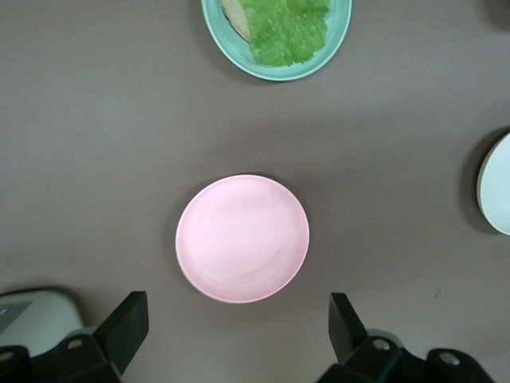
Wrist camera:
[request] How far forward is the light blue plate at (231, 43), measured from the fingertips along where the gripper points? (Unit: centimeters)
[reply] I'd say 26.7 centimeters.
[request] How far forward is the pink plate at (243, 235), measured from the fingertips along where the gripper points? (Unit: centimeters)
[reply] I'd say 31.2 centimeters.
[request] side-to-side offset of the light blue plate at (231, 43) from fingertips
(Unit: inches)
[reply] It comes to 1.0 inches left.
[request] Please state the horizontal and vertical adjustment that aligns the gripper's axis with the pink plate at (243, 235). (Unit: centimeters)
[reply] Shift 1.2 centimeters left and 2.8 centimeters down.
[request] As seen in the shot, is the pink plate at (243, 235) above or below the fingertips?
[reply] In the shot, the pink plate at (243, 235) is above the fingertips.
